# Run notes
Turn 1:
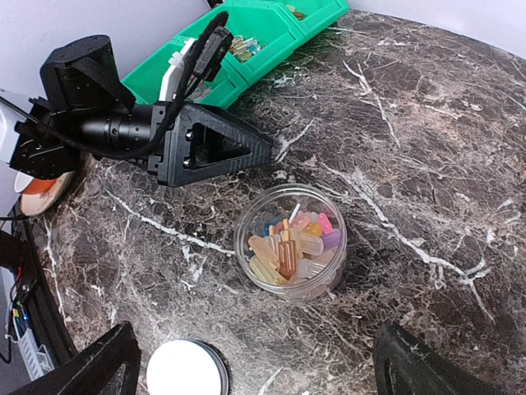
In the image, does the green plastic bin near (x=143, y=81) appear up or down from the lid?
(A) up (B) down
(A)
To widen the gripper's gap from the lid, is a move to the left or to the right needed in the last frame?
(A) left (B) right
(B)
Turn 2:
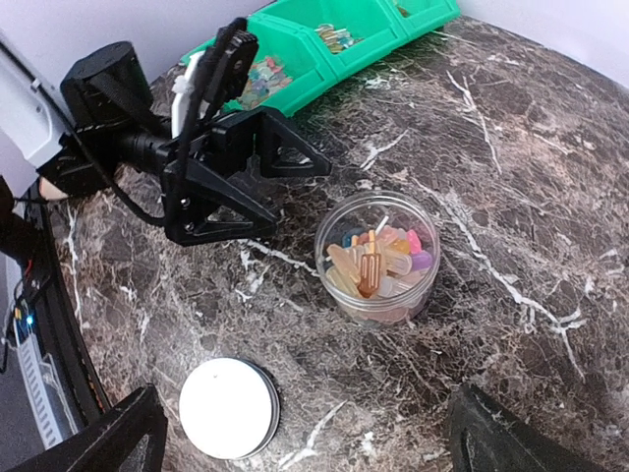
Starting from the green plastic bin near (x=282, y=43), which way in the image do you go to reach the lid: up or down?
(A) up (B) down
(B)
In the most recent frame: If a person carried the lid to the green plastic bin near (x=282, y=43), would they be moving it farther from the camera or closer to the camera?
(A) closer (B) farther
(B)
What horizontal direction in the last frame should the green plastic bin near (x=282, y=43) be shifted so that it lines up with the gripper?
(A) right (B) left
(A)
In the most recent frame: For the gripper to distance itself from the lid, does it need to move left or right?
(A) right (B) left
(A)
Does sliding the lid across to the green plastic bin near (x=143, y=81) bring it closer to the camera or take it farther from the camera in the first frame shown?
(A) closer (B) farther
(B)
